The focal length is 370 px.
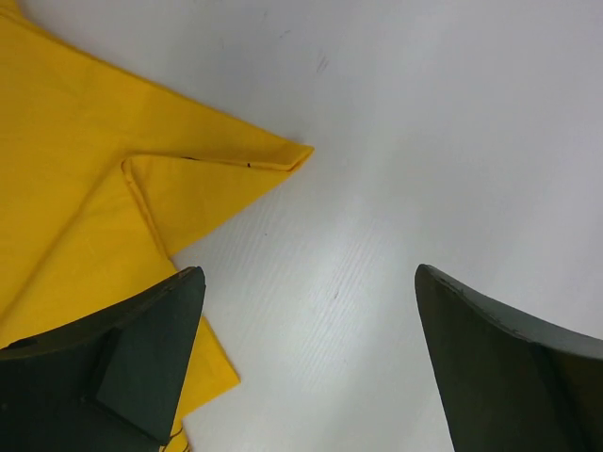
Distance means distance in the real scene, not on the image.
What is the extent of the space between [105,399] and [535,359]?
88 millimetres

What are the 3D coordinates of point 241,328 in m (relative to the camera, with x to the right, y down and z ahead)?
(-0.057, 0.089, 0.323)

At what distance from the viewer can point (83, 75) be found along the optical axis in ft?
0.86

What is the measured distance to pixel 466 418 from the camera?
0.329 ft

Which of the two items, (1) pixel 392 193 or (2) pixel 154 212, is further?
(1) pixel 392 193

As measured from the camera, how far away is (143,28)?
26.6 cm

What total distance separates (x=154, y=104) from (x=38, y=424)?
0.842ft

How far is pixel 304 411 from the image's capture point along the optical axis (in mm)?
351

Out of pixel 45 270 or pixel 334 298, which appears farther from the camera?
pixel 334 298

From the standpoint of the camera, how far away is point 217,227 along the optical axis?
30.1 cm

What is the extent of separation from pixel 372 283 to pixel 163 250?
0.18 metres

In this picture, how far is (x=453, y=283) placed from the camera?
118mm

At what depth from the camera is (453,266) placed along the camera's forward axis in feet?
1.15

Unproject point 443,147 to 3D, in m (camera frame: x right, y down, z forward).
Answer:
(0.122, -0.071, 0.327)

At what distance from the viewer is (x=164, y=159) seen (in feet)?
0.93

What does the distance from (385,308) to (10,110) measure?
1.107 feet

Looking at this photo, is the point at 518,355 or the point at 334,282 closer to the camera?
the point at 518,355

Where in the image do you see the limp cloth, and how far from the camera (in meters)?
(95, 188), 0.271 meters
